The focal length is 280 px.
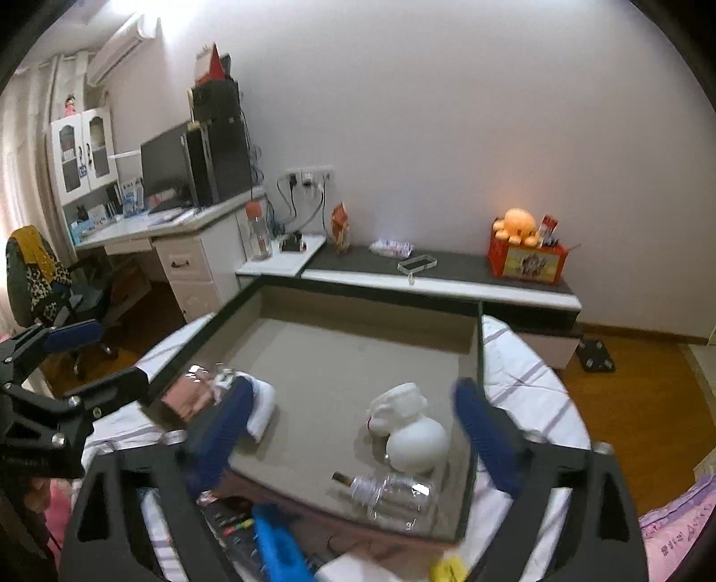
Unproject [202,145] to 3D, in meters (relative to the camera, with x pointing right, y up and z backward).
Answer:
(-0.617, 0.662, -0.868)

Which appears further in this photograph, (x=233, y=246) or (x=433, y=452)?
(x=233, y=246)

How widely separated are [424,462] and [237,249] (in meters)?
1.172

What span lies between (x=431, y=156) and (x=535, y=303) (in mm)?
731

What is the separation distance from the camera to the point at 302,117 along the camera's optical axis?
3.371 ft

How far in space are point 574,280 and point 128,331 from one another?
9.384ft

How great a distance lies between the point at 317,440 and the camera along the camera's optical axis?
21.6 cm

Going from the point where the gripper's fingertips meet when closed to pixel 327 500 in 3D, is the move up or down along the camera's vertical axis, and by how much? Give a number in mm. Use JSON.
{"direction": "down", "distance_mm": 109}

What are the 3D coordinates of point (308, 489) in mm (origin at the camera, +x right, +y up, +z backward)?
(-34, -142, -179)

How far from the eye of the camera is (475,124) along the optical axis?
87.8 centimetres

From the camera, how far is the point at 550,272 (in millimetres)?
941

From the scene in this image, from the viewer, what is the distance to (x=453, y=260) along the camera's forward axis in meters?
1.153

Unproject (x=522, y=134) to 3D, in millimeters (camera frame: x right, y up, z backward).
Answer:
(719, 727, -833)

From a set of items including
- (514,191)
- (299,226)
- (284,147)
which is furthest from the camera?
(299,226)

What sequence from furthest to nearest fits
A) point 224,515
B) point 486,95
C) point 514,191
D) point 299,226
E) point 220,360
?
point 299,226
point 514,191
point 486,95
point 220,360
point 224,515

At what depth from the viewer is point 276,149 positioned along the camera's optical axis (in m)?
1.148

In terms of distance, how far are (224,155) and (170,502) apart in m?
1.272

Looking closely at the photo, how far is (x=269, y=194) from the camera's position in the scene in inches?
50.84

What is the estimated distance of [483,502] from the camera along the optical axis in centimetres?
15.4

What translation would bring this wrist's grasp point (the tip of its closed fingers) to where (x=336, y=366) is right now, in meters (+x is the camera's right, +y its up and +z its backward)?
(-0.018, -0.027, -0.158)

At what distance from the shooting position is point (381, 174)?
112.0cm

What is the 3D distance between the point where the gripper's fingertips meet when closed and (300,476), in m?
0.123

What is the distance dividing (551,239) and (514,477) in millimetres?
1278

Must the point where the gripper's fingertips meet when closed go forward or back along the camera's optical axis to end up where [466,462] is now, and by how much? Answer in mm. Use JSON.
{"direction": "forward", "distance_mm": 24}

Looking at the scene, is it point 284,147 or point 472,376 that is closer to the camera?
point 472,376

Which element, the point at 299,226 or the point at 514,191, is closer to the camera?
the point at 514,191

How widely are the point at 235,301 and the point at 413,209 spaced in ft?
3.448
